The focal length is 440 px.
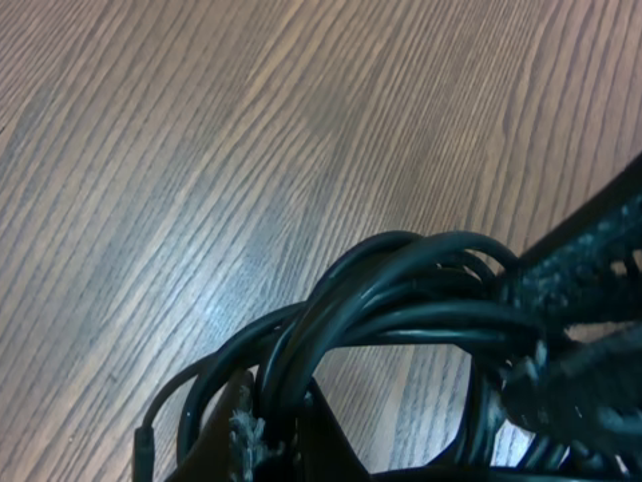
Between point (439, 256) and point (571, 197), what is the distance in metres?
0.235

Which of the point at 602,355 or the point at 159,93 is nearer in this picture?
the point at 602,355

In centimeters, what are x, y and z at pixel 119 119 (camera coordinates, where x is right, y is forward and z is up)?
(-13.0, 27.1, 7.8)

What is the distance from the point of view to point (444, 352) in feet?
0.836

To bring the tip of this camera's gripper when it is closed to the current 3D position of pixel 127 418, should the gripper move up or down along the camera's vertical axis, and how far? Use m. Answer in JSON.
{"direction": "down", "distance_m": 0.062}

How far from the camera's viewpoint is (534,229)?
0.282 m

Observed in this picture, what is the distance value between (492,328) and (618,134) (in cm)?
27.7

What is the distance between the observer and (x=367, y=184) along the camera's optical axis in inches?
10.93

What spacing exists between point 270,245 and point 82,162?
130 millimetres

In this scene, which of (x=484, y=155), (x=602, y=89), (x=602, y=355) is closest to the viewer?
(x=602, y=355)

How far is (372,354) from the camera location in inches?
9.85

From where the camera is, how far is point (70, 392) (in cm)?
22.5

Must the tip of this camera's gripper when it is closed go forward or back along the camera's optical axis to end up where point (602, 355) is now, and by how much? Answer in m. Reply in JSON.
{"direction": "back", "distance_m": 0.018}

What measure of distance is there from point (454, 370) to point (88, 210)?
23.5 cm

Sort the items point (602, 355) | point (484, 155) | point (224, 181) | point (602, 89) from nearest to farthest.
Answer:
point (602, 355)
point (224, 181)
point (484, 155)
point (602, 89)

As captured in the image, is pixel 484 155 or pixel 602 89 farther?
pixel 602 89

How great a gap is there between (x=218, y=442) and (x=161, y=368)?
0.629 ft

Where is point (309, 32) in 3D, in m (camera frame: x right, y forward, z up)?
(-0.008, 0.303, 0.145)

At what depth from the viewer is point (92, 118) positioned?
0.269 meters

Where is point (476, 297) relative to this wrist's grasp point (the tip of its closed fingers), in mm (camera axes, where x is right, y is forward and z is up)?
(45, 10, 21)

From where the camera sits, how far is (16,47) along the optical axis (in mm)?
277

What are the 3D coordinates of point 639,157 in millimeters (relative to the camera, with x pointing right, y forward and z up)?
(63, 91, 17)

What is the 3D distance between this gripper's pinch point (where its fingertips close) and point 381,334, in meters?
0.026

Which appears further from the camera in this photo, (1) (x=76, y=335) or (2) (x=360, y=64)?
(2) (x=360, y=64)

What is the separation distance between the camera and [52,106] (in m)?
0.268

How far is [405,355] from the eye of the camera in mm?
252

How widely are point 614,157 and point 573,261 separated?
256 millimetres
